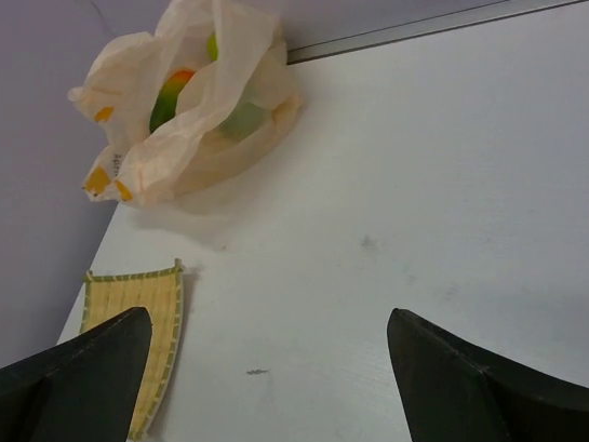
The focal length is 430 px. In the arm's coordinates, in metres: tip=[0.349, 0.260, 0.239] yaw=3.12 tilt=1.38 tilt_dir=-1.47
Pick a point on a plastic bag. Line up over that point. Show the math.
Plastic bag: pixel (197, 142)
Going straight down, the gripper lands at: (444, 406)
Offset right in the picture ≈ -0.167 m
Offset up in the picture ≈ 0.260 m
Picture right, in the arm's axes = (cos(yaw), sin(yaw)) = (cos(3.12), sin(3.12)) = (-1.000, 0.022)
Picture up, in the arm's axes = (-sin(yaw), cos(yaw)) = (-0.022, -1.000)
Move = offset right * picture right + offset up * picture up = -0.167 * (-1.000, 0.022) + 0.260 * (-0.022, -1.000) = (0.161, -0.264) m
Target = tip + move = (0.349, 0.260) + (0.161, -0.264) = (0.510, -0.004) m
Distance to move = sqrt(0.161^2 + (-0.264)^2) = 0.309 m
Already lined up (within 0.02 m)? 0.309 >= 0.02, so no
